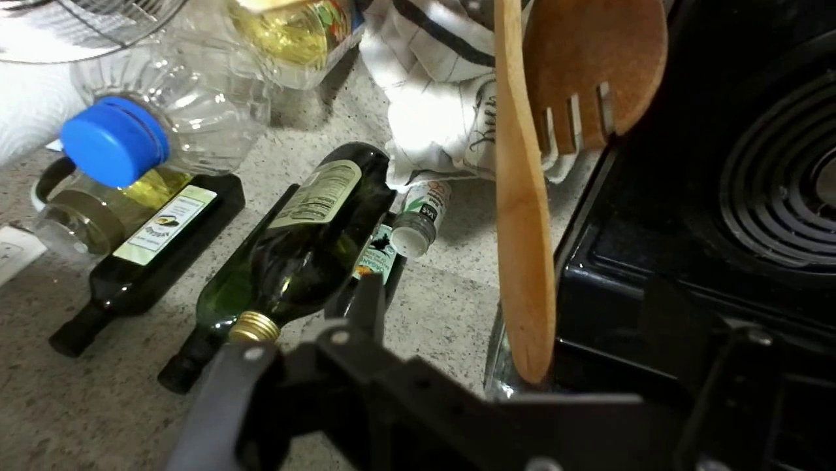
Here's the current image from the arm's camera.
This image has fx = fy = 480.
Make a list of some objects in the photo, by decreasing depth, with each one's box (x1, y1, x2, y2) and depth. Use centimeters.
clear plastic bottle: [33, 167, 191, 262], 51.1 cm
dark green glass bottle: [49, 175, 245, 357], 50.5 cm
dark green glass bottle: [157, 185, 298, 394], 46.2 cm
dark green glass bottle: [229, 143, 394, 341], 42.8 cm
white paper towel roll: [0, 62, 85, 166], 41.0 cm
white striped towel: [359, 0, 575, 191], 39.8 cm
black stove: [555, 0, 836, 470], 39.2 cm
clear plastic bottle: [212, 0, 362, 90], 34.3 cm
clear plastic bottle: [61, 30, 272, 187], 25.2 cm
wooden spatula: [523, 0, 667, 154], 16.6 cm
wooden spatula: [494, 0, 556, 384], 16.3 cm

